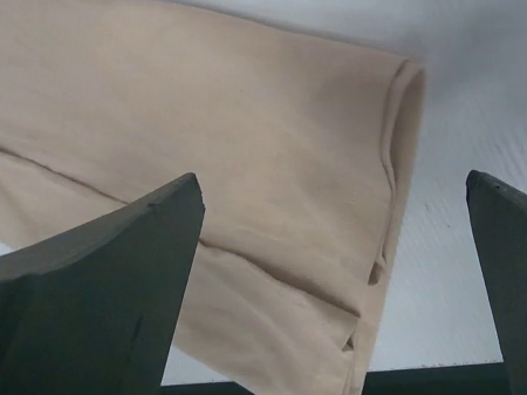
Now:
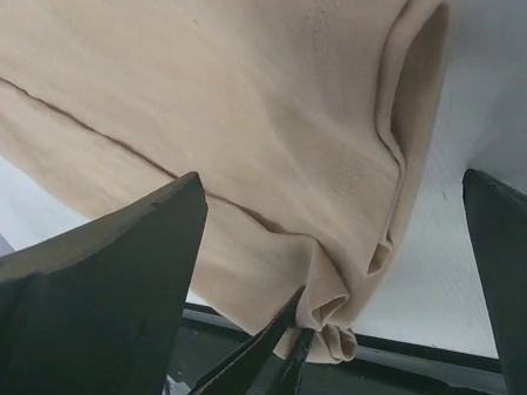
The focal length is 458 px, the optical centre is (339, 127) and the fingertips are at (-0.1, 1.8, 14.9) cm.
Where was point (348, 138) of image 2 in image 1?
[355, 171]
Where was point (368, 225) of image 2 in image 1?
[368, 240]
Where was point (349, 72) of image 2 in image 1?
[366, 110]
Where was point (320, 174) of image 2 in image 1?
[329, 206]
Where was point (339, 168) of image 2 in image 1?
[345, 198]
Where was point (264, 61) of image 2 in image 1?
[291, 116]
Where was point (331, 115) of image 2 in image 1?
[343, 153]
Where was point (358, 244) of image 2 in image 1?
[360, 258]
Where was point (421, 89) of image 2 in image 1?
[407, 132]
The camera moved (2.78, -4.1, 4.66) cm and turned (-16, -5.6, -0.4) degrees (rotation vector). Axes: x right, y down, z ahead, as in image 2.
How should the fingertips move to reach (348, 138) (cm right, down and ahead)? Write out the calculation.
In image 1: (355, 171)
Lens distortion: small
Without the rotation = (355, 171) rotated by (16, 5.6, 0.4) degrees = (401, 42)
Shift in y = 42 - 138 = -96 px
Pixels from centre = 42 - 127 = -85 px
Depth = (focal length * move down - pixels from centre * move ahead) / shift = (458 * (-4.1) - (-85) * 4.66) / (-96) = (-1877.8 - (-396.1)) / (-96) = -1481.7 / (-96) = 15.4 cm
Right of the camera = (x - centre x) * depth / focal length = (348 - 339) * 15.4 / 458 = 0.3 cm
Down from the camera = (y - centre y) * depth / focal length = (138 - 127) * 15.4 / 458 = 0.4 cm
Offset = (right, down, depth) - fingertips = (0.3, 0.4, 15.4) - (-0.1, 1.8, 14.9) = (0.4, -1.4, 0.5) cm
Between the fingers? maybe
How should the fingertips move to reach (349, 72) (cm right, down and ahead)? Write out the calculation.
In image 1: (366, 110)
Lens distortion: small
Without the rotation = (366, 110) rotated by (16, 5.6, 0.4) degrees = (415, -24)
Shift in y = -24 - 72 = -96 px
Pixels from centre = -24 - 127 = -151 px
Depth = (focal length * move down - pixels from centre * move ahead) / shift = (458 * (-4.1) - (-151) * 4.66) / (-96) = (-1877.8 - (-703.66)) / (-96) = -1174.14 / (-96) = 12.2 cm
Right of the camera = (x - centre x) * depth / focal length = (349 - 339) * 12.2 / 458 = 0.3 cm
Down from the camera = (y - centre y) * depth / focal length = (72 - 127) * 12.2 / 458 = -1.5 cm
Offset = (right, down, depth) - fingertips = (0.3, -1.5, 12.2) - (-0.1, 1.8, 14.9) = (0.4, -3.3, -2.7) cm
Between the fingers? no
